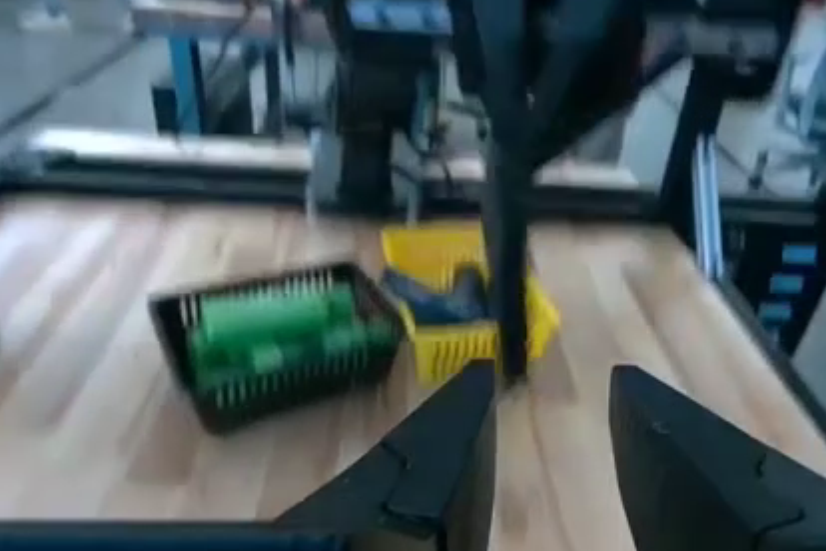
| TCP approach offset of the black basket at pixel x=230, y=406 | 261 mm |
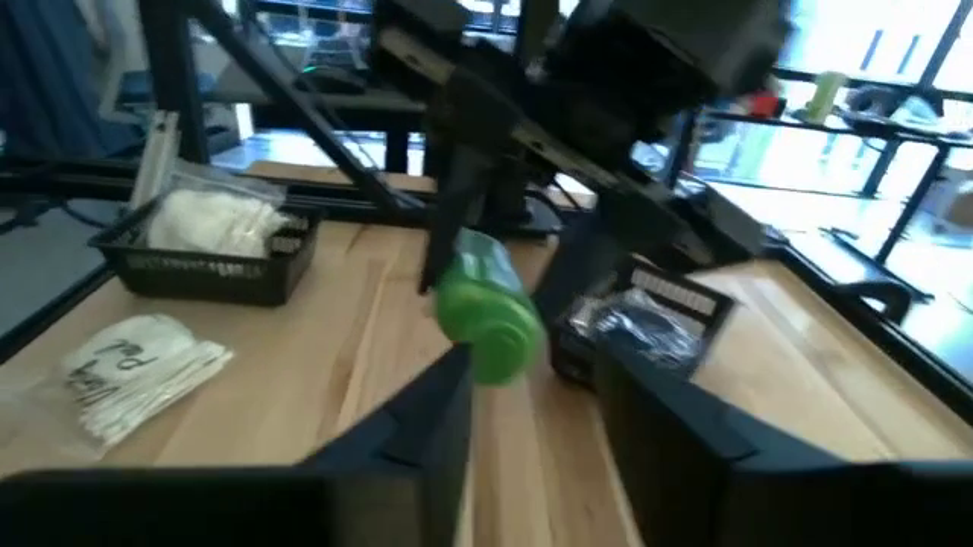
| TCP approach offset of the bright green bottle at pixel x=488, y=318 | 37 mm |
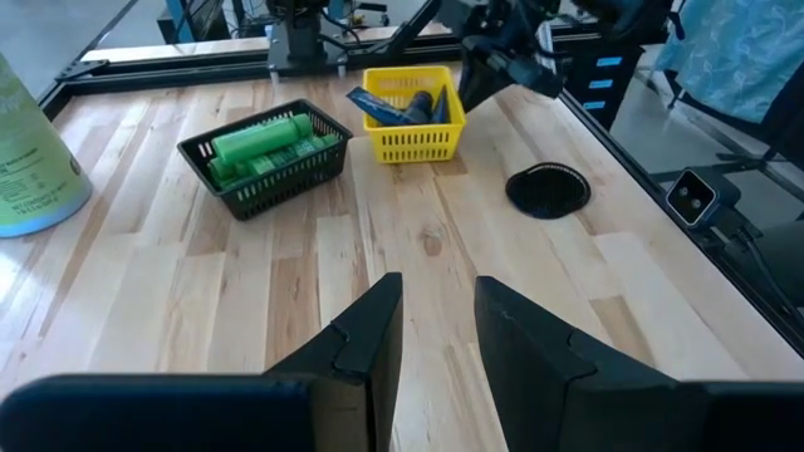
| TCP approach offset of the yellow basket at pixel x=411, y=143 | 369 mm |
